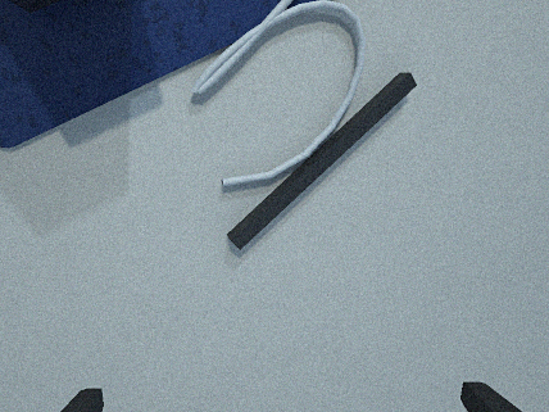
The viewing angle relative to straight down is 29 deg.
